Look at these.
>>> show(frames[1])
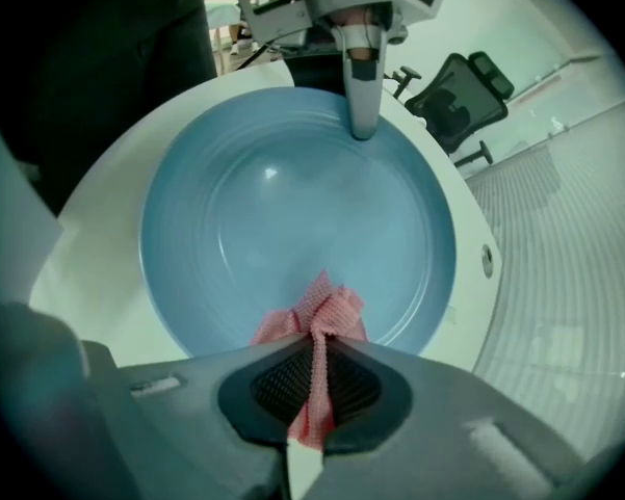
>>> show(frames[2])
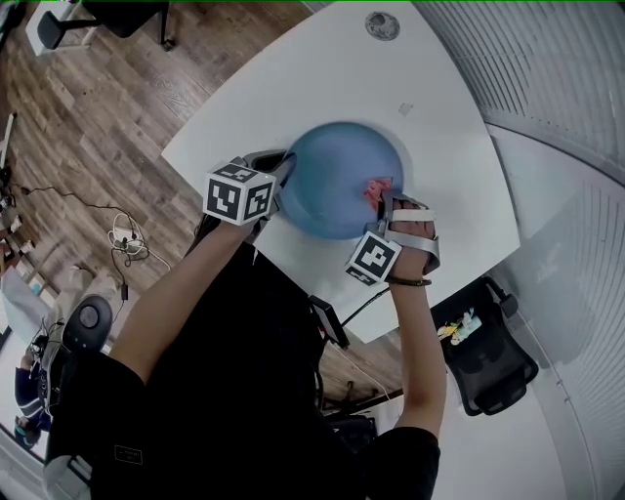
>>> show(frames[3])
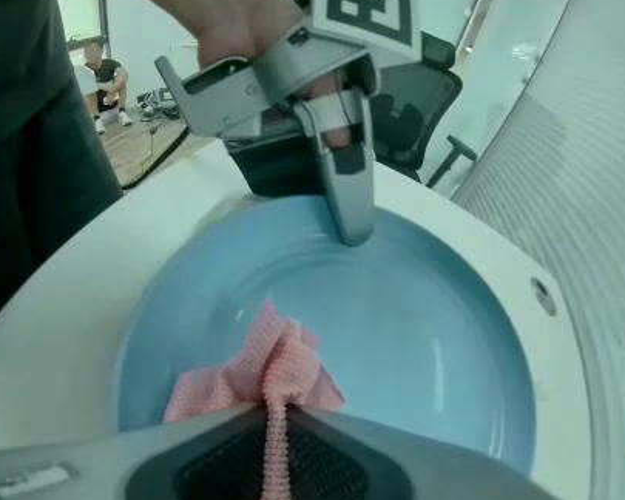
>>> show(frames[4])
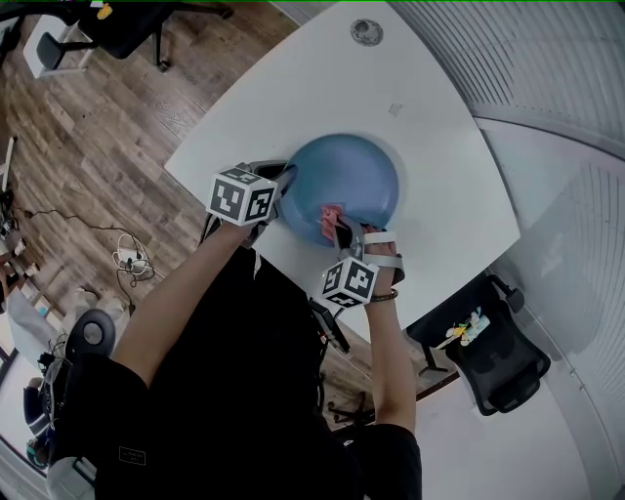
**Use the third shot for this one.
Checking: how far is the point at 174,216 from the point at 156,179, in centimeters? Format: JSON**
{"value_cm": 6.2}

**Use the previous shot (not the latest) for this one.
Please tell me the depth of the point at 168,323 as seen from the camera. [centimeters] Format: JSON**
{"value_cm": 10.1}

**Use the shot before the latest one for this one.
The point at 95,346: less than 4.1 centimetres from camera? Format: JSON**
{"value": false}

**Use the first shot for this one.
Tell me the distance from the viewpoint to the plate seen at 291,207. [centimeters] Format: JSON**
{"value_cm": 12.9}

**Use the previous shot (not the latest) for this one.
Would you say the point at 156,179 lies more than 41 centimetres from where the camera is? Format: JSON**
{"value": false}

